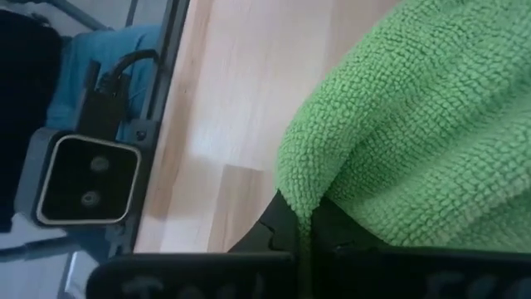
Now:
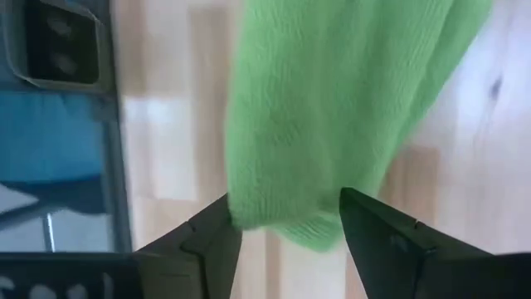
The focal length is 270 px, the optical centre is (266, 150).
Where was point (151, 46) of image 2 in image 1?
[185, 165]
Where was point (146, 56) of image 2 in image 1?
[177, 174]
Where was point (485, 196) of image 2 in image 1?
out of view
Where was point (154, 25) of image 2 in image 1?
[193, 146]
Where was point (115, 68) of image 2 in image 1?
[146, 177]
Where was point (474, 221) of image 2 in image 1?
out of view
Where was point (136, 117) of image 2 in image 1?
[151, 232]
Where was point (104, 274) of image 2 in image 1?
on the gripper
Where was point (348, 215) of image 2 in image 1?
on the gripper
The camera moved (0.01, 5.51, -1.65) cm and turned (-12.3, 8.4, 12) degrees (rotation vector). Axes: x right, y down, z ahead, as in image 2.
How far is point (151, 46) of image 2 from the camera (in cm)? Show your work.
Same point in image 1: (185, 165)
Lens distortion: small
With the camera's turn undone = (185, 165) rotated by (12.3, -8.4, -12) degrees = (138, 128)
Shift in y = 128 - 46 = 82 px
Pixels from centre = 128 - 150 = -22 px
Depth = (focal length × move down - pixels from centre × move ahead) / shift = (270 × 5.51 - (-22) × (-1.65)) / 82 = (1487.7 - 36.3) / 82 = 1451.4 / 82 = 17.7 cm
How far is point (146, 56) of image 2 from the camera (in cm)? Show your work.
Same point in image 1: (177, 174)
Lens distortion: small
With the camera's turn undone = (177, 174) rotated by (12.3, -8.4, -12) degrees = (132, 139)
Shift in y = 139 - 56 = 83 px
Pixels from centre = 139 - 150 = -11 px
Depth = (focal length × move down - pixels from centre × move ahead) / shift = (270 × 5.51 - (-11) × (-1.65)) / 83 = (1487.7 - 18.15) / 83 = 1469.55 / 83 = 17.7 cm
